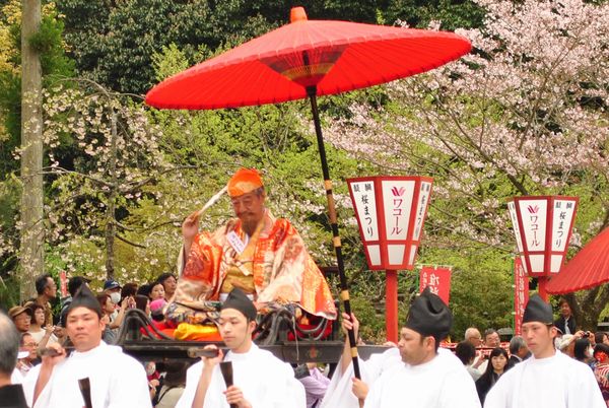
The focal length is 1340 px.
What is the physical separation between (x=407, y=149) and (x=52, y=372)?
1430cm

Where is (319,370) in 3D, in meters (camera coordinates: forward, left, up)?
(11.58, -0.13, -1.44)

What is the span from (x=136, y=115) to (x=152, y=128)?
28cm

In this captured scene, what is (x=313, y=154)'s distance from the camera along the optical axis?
23.7m

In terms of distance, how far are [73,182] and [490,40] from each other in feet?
23.0

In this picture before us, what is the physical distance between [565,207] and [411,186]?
4.05 metres

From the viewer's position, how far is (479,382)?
1202 cm

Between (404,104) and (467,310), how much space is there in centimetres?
353

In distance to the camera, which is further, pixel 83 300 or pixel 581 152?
pixel 581 152

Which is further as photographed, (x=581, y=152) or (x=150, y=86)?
(x=150, y=86)

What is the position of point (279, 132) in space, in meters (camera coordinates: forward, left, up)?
(24.39, 0.45, 1.30)

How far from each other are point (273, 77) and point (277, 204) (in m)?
7.65

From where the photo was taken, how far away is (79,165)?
25922 millimetres

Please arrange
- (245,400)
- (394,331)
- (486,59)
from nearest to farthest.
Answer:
(245,400) → (394,331) → (486,59)

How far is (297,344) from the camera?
904 cm

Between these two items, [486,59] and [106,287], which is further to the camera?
[486,59]

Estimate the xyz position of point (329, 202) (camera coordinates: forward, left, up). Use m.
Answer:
(7.94, -0.15, 0.01)

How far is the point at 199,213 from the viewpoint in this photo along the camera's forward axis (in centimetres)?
943

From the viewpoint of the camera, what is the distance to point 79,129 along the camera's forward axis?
17.4 m

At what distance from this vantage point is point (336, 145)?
21.3 m

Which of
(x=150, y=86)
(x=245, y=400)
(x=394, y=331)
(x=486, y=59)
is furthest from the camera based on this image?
(x=150, y=86)

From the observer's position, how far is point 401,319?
69.0ft

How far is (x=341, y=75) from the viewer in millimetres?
9367
